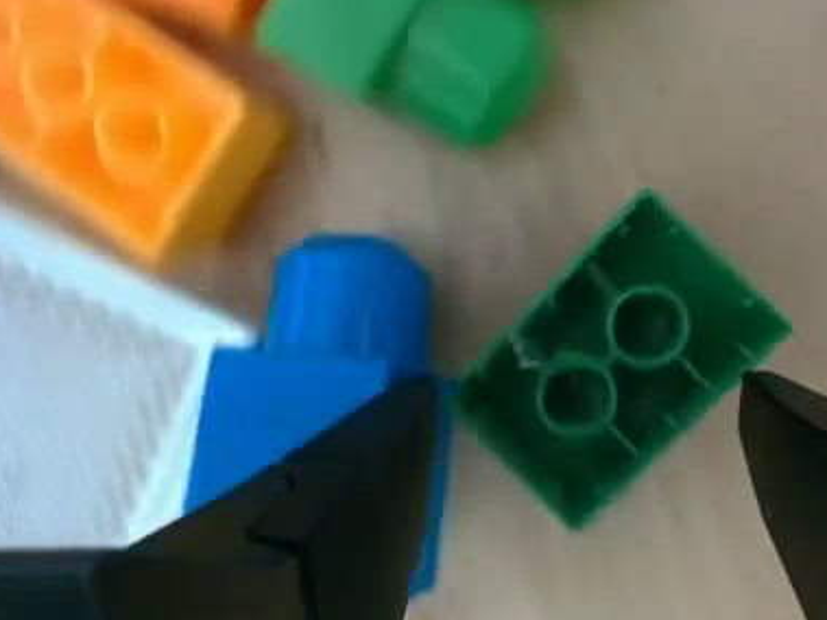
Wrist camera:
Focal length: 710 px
- For the green brick seen at <393, 20>, give the up-or-down offset from the gripper's boresight in the wrist image. [cm] Count down as positive.
= -5.5
- For the orange plate brick seen at <92, 103>, give the up-or-down offset from the gripper's boresight in the wrist image. [cm] Count down as positive.
= -4.2
- Is the orange plate brick seen at <92, 103> to your left, gripper-wise?
= yes
